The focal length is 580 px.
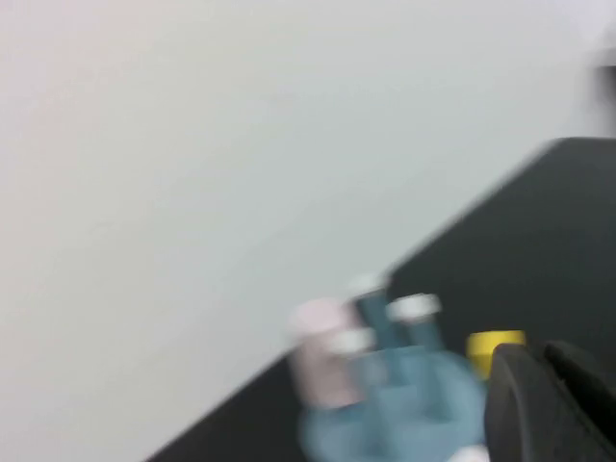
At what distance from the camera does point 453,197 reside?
91.6cm

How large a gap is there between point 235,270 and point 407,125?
0.329 metres

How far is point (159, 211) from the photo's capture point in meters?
0.609

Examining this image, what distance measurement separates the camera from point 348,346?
508 mm

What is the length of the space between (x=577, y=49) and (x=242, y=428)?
897 mm

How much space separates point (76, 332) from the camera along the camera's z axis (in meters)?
0.580

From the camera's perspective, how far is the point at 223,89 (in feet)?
2.068

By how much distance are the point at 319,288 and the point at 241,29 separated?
1.095 feet

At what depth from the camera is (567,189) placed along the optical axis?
0.956 meters

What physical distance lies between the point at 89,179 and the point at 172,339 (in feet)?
0.651

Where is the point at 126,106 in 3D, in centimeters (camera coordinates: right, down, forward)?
(-17.7, -12.6, 56.8)

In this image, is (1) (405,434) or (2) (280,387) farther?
(2) (280,387)

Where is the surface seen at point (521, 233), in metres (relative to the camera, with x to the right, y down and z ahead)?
(0.312, -0.006, 0.870)

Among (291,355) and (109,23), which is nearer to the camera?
(109,23)

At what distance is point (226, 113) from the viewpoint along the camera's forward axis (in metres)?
0.638

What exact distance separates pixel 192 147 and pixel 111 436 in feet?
1.044

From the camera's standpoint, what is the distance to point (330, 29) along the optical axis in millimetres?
708

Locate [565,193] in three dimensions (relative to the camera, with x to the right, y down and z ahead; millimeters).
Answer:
(408, -69, 944)

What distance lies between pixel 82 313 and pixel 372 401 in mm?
294

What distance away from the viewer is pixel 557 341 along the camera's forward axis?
642 mm

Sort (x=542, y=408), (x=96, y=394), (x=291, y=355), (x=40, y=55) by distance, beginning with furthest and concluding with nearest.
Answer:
(x=291, y=355), (x=96, y=394), (x=40, y=55), (x=542, y=408)

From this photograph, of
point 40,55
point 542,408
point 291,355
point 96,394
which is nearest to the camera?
point 542,408

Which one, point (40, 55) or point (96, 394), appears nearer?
point (40, 55)
